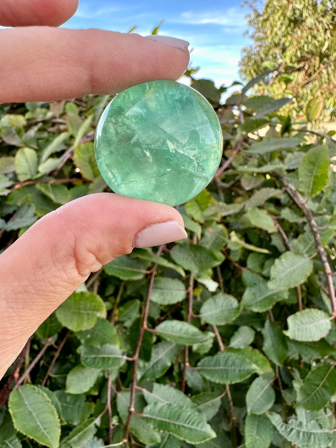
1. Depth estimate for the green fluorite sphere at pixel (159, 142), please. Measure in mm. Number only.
128
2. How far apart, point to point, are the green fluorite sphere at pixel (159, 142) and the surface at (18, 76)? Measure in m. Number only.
0.046
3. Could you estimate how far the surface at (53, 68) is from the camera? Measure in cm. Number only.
14.2
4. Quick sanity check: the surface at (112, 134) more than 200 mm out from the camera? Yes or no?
no
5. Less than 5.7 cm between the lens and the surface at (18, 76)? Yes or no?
no
